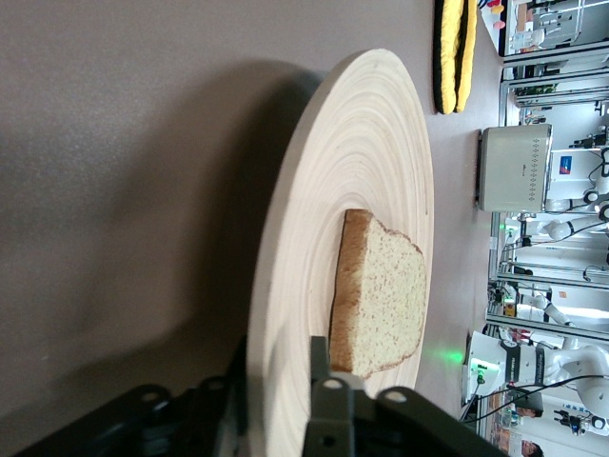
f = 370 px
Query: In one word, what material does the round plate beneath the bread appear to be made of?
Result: Wood
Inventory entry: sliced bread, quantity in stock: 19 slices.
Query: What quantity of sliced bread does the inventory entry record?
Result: 19 slices
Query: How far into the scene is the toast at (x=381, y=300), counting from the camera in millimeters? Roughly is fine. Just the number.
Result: 275
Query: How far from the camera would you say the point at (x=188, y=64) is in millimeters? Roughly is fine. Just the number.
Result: 156
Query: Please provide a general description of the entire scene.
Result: A slice of bread rests on a round plate on a brownish-grey tabletop, with black gripper fingers visible at the edge of the view. A yellow and black item and a pale box-shaped object are also on the table. White robotic arms and workshop equipment can be seen in the background.
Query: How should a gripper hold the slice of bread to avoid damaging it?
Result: Gently, with light pressure
